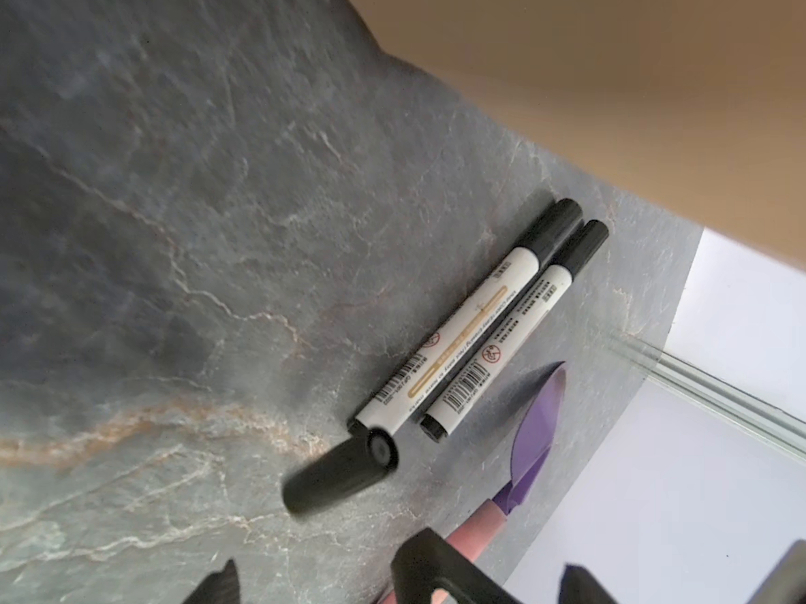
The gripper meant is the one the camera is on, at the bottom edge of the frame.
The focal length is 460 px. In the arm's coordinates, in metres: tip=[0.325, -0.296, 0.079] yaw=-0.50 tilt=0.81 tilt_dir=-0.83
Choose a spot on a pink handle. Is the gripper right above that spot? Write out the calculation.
Pink handle: at (476, 531)
Spot straight below the gripper: (222, 420)
Offset right in the image ≈ 0.114 m
Offset up in the image ≈ -0.169 m
Image right, in the arm's axes = (cos(yaw), sin(yaw)) = (cos(-0.50), sin(-0.50)) = (0.878, -0.479)
Image up, in the arm's axes = (-sin(yaw), cos(yaw)) = (0.479, 0.878)
Move = offset right × image right + offset up × image up = 0.114 × (0.878, -0.479) + (-0.169) × (0.479, 0.878) = (0.019, -0.203) m
Target = tip + move = (0.325, -0.296) + (0.019, -0.203) = (0.344, -0.499) m
Length of the move = √(0.019² + (-0.203)²) = 0.204 m
Lined up (within 0.02 m)? 0.204 ≥ 0.02, so no
